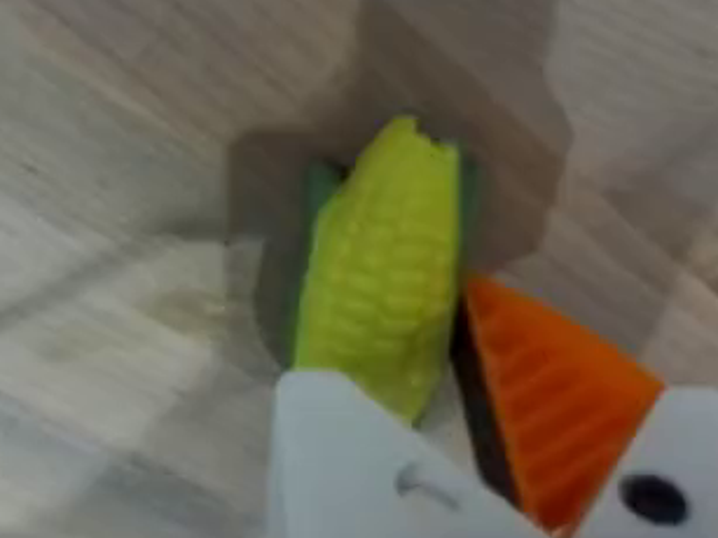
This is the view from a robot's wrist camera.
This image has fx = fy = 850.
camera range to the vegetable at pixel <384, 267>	18cm
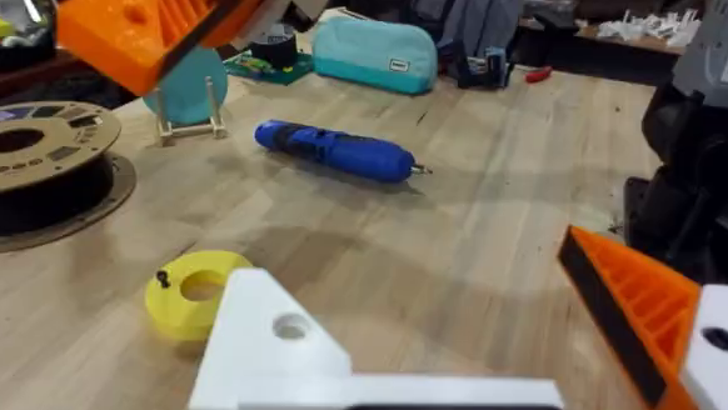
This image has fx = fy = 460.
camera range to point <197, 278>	38cm
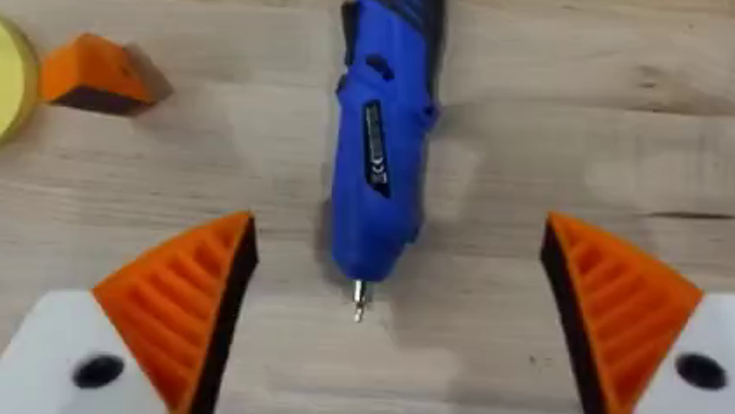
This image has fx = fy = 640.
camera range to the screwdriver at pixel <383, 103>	33cm
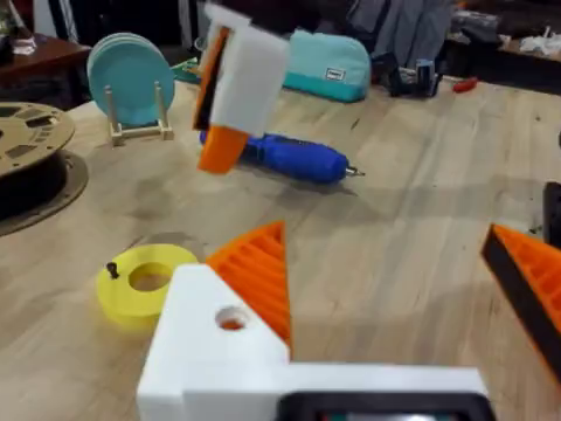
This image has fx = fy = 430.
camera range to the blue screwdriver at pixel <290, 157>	52cm
